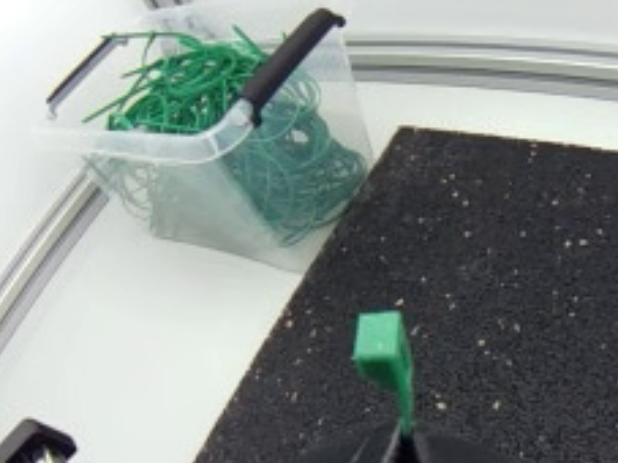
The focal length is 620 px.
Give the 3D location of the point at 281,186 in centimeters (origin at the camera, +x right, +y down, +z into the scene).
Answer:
(-2.2, -3.5, 48.2)

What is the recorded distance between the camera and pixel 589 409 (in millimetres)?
337

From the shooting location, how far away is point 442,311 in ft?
1.407

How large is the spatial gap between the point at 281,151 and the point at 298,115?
3.1 cm

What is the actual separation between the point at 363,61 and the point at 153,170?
0.292 m

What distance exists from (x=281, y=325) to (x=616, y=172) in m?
0.292

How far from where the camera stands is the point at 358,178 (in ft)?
1.811

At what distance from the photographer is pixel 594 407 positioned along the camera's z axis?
0.336 m

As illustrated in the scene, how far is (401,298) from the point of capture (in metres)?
0.452

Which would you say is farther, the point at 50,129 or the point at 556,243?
the point at 50,129

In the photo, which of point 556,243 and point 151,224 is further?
point 151,224

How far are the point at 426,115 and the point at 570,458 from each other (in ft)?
1.235

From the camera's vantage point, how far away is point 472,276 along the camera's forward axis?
1.436 ft

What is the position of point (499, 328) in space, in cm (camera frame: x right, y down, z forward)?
(12.8, 6.5, 40.1)

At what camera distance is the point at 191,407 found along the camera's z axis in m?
0.479

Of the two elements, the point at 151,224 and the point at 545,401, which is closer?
the point at 545,401

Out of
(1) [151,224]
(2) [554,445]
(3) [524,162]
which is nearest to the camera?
(2) [554,445]

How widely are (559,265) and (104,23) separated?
24.56 inches

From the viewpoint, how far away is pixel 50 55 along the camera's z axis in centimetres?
68.6

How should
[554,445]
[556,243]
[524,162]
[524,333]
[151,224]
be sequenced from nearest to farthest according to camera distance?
[554,445], [524,333], [556,243], [524,162], [151,224]

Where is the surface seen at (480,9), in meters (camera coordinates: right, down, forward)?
(0.165, -0.226, 0.579)

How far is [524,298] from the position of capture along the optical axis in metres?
0.408
